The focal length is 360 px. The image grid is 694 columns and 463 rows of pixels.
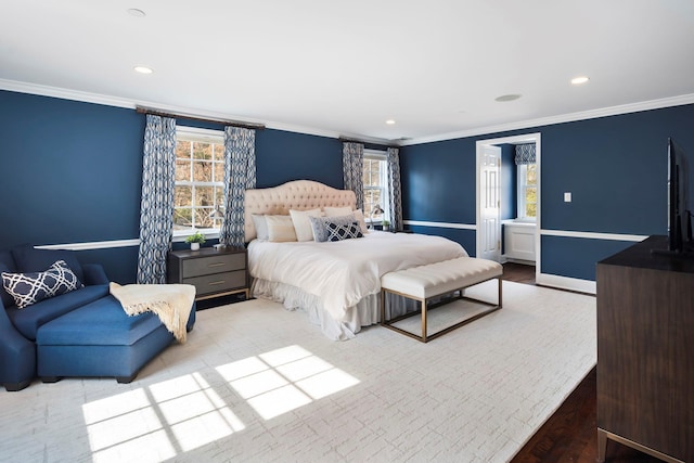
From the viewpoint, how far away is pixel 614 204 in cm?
469

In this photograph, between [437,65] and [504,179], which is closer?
[437,65]

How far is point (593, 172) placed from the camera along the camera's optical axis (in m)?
4.83

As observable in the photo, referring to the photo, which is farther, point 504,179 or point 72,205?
point 504,179

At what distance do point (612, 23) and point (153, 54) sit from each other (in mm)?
3265

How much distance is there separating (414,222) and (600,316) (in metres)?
5.60

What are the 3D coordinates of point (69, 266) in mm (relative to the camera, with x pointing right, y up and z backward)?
(-2572, -322, -3377)

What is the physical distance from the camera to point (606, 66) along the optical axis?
10.2ft

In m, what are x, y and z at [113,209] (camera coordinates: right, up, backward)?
(-2.64, 0.24, -4.11)

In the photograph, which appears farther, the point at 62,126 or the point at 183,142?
the point at 183,142

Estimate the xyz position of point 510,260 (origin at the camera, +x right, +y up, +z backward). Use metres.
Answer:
(3.15, -0.57, -7.03)

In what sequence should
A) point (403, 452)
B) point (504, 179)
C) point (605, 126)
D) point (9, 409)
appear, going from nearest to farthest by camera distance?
point (403, 452) → point (9, 409) → point (605, 126) → point (504, 179)

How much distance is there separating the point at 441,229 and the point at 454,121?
2.09m

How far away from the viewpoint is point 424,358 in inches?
116

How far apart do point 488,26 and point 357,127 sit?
344 cm

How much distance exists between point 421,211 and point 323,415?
5336mm

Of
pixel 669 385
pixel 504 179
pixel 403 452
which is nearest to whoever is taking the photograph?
pixel 669 385

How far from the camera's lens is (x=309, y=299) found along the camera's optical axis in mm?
3936

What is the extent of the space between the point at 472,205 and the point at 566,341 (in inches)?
131

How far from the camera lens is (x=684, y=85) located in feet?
12.1

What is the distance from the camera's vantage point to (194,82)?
3.54m

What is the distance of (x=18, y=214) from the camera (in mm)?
3561

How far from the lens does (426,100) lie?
419 cm
